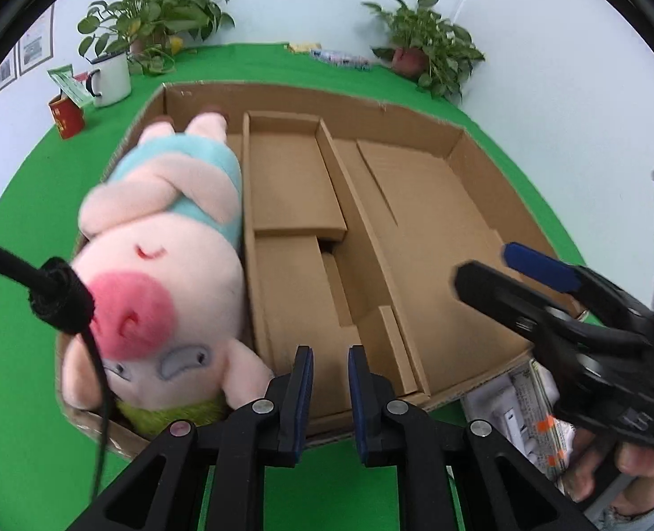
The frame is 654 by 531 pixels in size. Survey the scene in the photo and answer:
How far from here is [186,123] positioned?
27.6cm

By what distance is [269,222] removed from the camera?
18.1 centimetres

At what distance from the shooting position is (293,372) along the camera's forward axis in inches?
3.74

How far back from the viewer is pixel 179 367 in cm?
9.1

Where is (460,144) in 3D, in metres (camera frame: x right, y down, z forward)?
(0.214, -0.199, 0.373)

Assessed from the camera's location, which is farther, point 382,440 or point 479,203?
point 479,203

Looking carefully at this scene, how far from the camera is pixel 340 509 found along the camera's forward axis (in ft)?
0.411

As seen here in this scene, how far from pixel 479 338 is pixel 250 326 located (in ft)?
0.683

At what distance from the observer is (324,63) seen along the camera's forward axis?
0.666 metres

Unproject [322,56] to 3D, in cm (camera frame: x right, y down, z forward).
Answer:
(-1.7, -64.7, 65.9)

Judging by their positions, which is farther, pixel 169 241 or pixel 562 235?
pixel 562 235

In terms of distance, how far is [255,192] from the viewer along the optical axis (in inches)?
7.60

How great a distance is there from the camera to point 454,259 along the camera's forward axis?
0.275 metres

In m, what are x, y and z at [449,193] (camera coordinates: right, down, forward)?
(0.172, -0.103, 0.350)

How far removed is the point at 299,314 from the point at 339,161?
0.133 meters

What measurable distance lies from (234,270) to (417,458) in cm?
9.7

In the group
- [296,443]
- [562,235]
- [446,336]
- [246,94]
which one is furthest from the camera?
[562,235]

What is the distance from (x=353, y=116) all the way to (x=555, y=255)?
311mm

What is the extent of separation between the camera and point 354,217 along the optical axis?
19.2 cm

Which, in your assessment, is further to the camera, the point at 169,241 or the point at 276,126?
the point at 276,126

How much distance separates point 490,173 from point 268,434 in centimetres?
40.4

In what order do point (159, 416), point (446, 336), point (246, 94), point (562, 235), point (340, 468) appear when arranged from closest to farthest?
point (159, 416), point (340, 468), point (446, 336), point (246, 94), point (562, 235)

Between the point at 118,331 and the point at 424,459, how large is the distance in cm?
10.0
